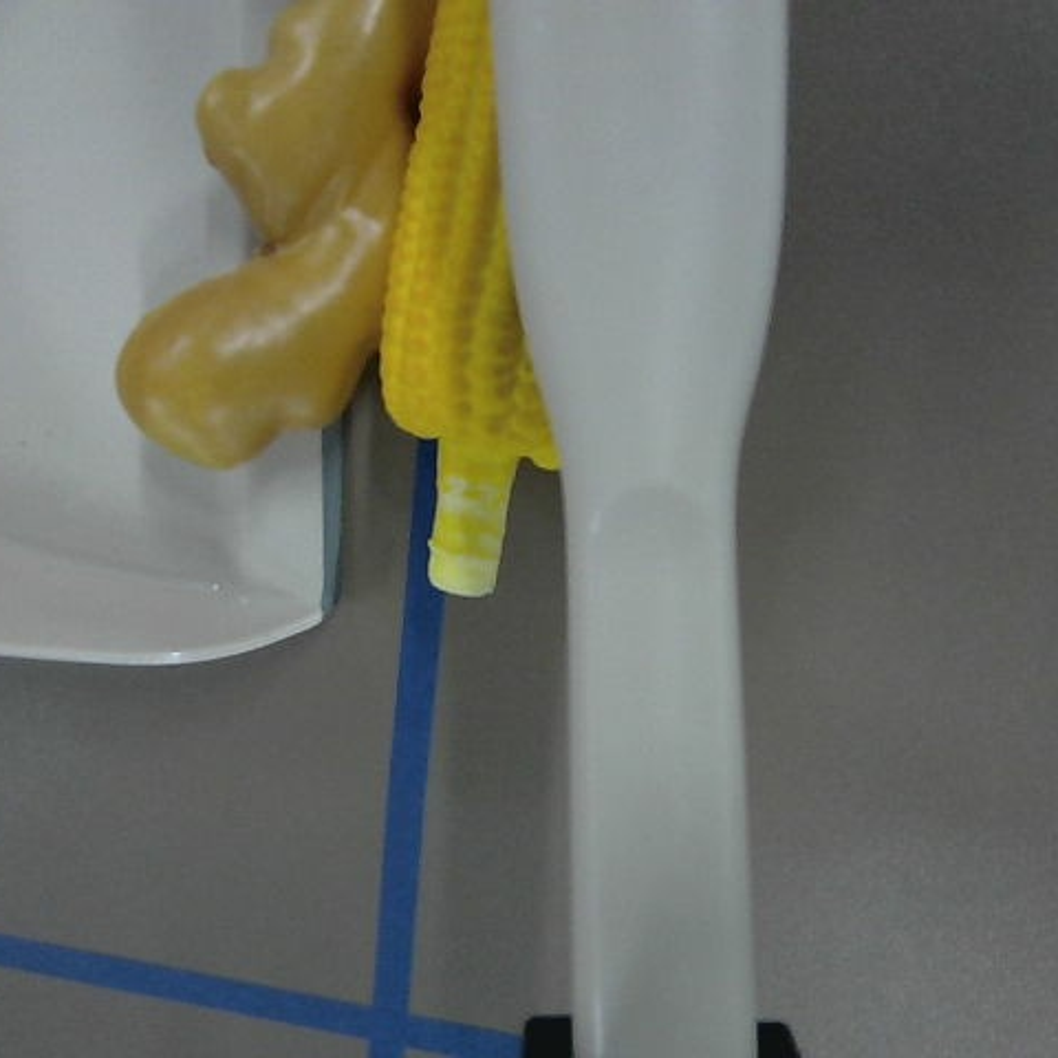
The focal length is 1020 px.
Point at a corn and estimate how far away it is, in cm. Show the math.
Position in the image: (459, 375)
Opposite edges: (421, 102), (493, 583)
Size in pixels = √((493 - 421)² + (583 - 102)²) = 486 px
Physical size ≈ 9.7 cm
Distance = focal length · physical size / size in pixels = 1020 · 9.7 / 486 = 20.4 cm
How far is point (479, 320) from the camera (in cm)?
19.3
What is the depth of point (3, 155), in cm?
24.3
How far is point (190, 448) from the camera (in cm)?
21.8
